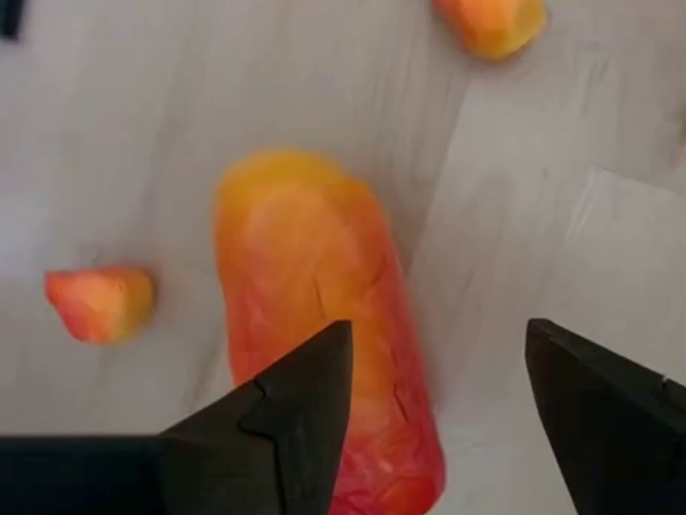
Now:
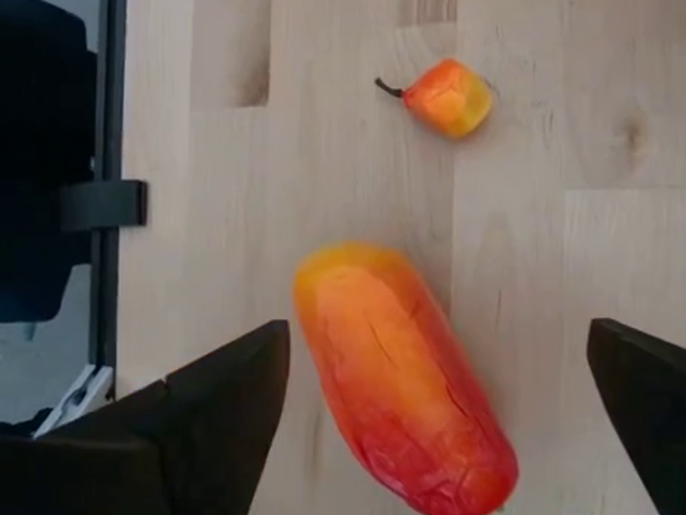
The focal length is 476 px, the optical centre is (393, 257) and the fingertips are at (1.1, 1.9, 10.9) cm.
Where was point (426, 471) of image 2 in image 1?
[340, 475]
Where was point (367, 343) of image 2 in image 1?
[304, 302]
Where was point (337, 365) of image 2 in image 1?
[256, 317]
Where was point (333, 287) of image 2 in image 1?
[274, 214]
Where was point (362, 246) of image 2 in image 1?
[325, 166]
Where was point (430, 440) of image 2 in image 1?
[356, 439]
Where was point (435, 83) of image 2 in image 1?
out of view
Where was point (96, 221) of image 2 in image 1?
out of view
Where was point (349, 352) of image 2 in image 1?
[277, 306]
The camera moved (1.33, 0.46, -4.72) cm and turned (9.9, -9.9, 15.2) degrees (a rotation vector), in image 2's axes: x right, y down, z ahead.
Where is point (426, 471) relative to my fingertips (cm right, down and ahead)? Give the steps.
Same point in image 1: (340, 475)
Lens distortion: small
Corrected for the turn = (340, 475) rotated by (-9.9, 9.9, -15.2) degrees = (498, 581)
Parallax in y = 581 − 471 = 110 px
Pixels from centre = 581 − 257 = 324 px
Depth = (focal length × move down − pixels from centre × move ahead) / parallax = (476 × 0.46 − 324 × (-4.72)) / 110 = (218.96 − (-1529.28)) / 110 = 1748.24 / 110 = 15.9 cm
Right of the camera = (x − centre x) × depth / focal length = (426 − 393) × 15.9 / 476 = 1.1 cm
Down from the camera = (y − centre y) × depth / focal length = (471 − 257) × 15.9 / 476 = 7.1 cm
From the fingertips = (right, down, depth) − fingertips = (1.1, 7.1, 15.9) − (1.1, 1.9, 10.9) = (0.0, 5.2, 5.0) cm
Would closing now pinch that exact spot? no
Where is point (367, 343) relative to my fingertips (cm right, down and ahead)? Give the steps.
Same point in image 1: (304, 302)
Lens distortion: small
Corrected for the turn = (304, 302) rotated by (-9.9, 9.9, -15.2) degrees = (411, 397)
Parallax in y = 397 − 343 = 54 px
Pixels from centre = 397 − 257 = 140 px
Depth = (focal length × move down − pixels from centre × move ahead) / parallax = (476 × 0.46 − 140 × (-4.72)) / 54 = (218.96 − (-660.8)) / 54 = 879.76 / 54 = 16.3 cm
Right of the camera = (x − centre x) × depth / focal length = (367 − 393) × 16.3 / 476 = -0.9 cm
Down from the camera = (y − centre y) × depth / focal length = (343 − 257) × 16.3 / 476 = 2.9 cm
From the fingertips = (right, down, depth) − fingertips = (-0.9, 2.9, 16.3) − (1.1, 1.9, 10.9) = (-2.0, 1.0, 5.4) cm
Would closing now pinch that exact spot? no
